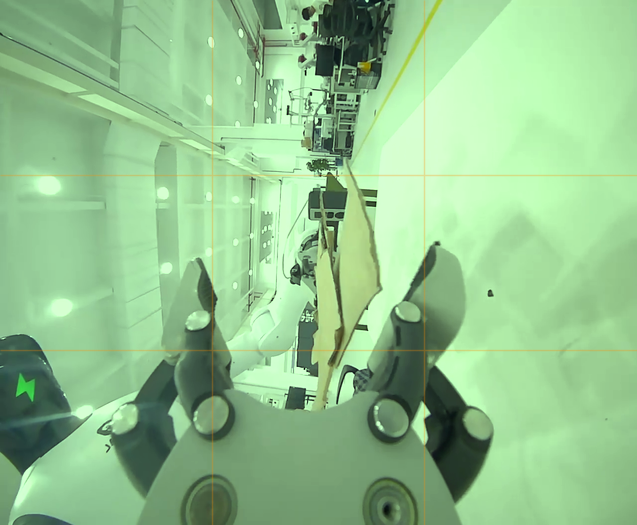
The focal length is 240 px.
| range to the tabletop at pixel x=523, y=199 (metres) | 0.19 |
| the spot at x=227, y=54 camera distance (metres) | 5.38 |
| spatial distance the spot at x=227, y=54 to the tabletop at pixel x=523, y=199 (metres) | 7.34 |
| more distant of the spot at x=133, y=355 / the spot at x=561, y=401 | spot at x=133, y=355 |
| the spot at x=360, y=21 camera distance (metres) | 2.63 |
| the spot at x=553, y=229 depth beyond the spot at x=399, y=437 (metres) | 0.11 |
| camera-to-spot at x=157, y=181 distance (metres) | 4.71 |
